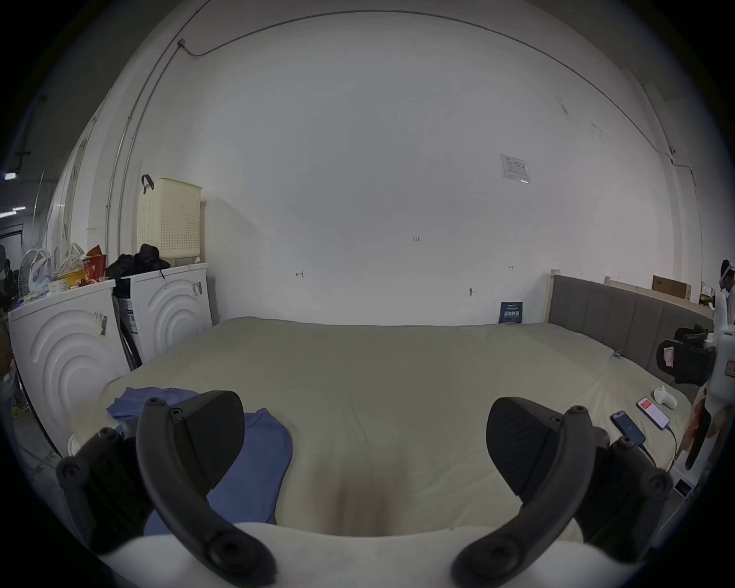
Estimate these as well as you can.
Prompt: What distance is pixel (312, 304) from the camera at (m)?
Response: About 1.213 meters.

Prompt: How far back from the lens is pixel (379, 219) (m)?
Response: About 1.114 meters.

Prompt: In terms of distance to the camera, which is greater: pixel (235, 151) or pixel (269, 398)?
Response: Pixel (235, 151).

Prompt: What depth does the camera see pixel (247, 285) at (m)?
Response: About 1.207 meters.

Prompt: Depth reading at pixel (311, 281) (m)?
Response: About 1.189 meters.

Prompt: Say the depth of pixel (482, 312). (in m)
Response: About 1.191 meters.

